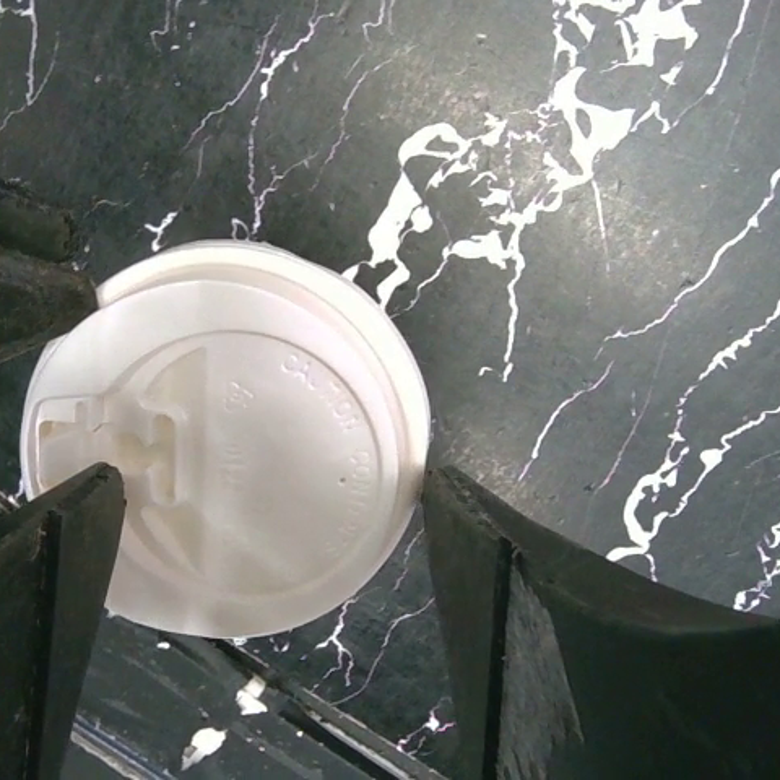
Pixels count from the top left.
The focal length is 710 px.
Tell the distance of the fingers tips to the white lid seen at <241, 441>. 1.1 cm
